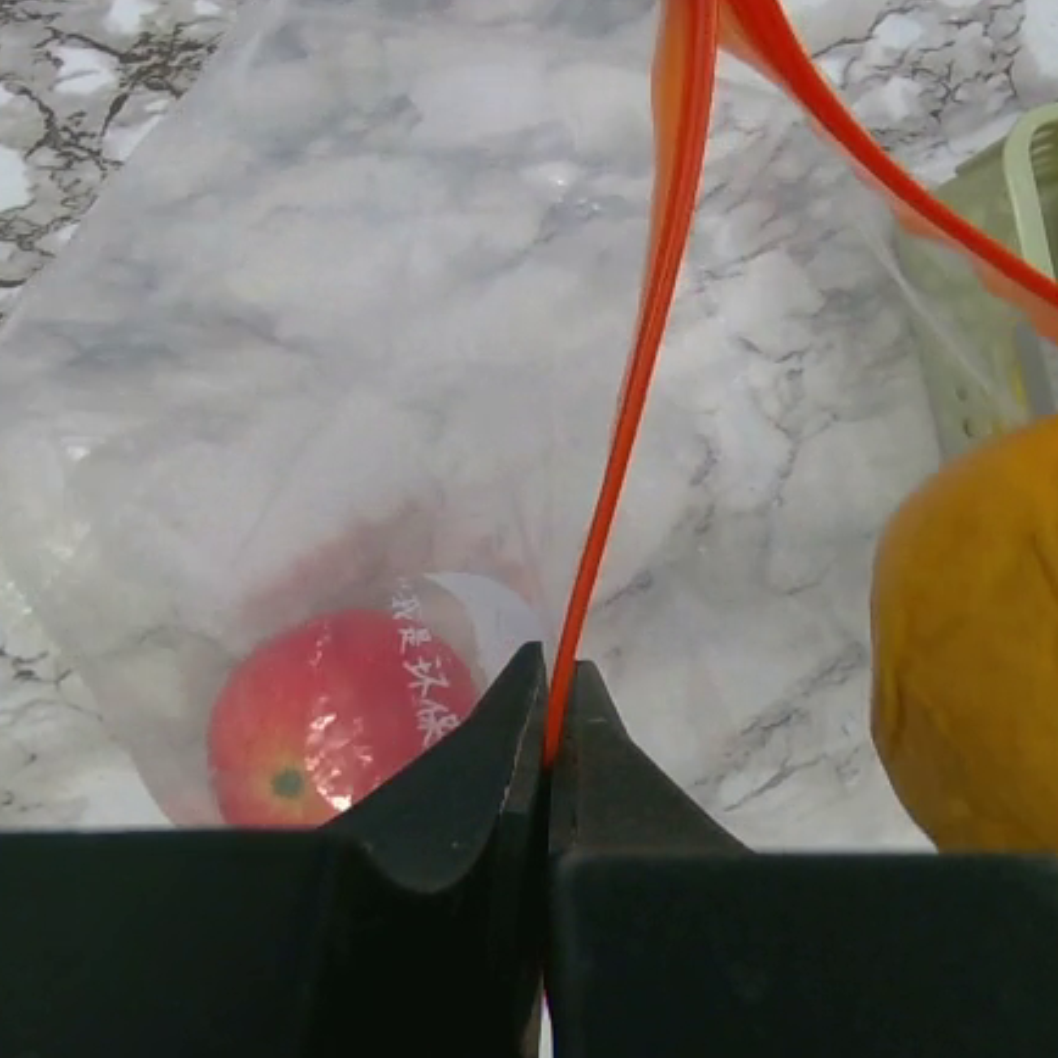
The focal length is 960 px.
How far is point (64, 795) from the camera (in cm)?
30.2
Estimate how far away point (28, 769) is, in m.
0.298
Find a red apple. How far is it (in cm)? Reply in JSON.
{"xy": [340, 698], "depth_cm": 25.2}
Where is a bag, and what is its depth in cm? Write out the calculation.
Position in the image: (313, 398)
Edges: (178, 105), (825, 751)
Size in the image = sqrt((825 - 178)^2 + (751 - 105)^2) = 914 px
Physical size ≈ 32.6 cm
Distance = focal length * physical size / size in the image = 960 * 32.6 / 914 = 34.2 cm
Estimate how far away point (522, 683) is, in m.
0.127
